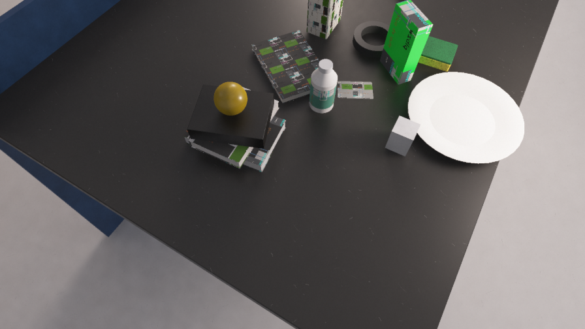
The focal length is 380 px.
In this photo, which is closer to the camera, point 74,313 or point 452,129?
point 452,129

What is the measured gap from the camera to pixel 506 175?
1734mm

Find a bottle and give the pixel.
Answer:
(323,87)

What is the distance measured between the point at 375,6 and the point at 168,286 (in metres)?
1.238

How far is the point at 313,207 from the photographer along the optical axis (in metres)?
0.776

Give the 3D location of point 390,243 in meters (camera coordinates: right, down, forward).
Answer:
(0.190, 0.155, 0.739)

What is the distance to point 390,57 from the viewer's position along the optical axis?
3.052 feet

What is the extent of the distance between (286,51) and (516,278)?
50.48 inches

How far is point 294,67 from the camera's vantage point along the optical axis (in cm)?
94.6

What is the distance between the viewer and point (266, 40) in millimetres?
993

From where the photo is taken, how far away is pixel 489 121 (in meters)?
0.885

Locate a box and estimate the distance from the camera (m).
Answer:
[234, 126], 0.769 m

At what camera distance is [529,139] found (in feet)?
6.026

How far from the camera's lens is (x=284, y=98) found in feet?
2.941

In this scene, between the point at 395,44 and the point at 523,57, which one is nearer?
the point at 395,44

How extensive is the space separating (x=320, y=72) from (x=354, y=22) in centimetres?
33.8

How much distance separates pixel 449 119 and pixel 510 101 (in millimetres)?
153

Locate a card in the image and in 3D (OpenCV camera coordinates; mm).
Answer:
(355, 90), at (155, -182, 933)

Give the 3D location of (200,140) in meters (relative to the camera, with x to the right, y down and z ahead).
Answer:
(-0.192, -0.050, 0.793)

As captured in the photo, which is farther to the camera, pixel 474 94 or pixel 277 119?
pixel 474 94
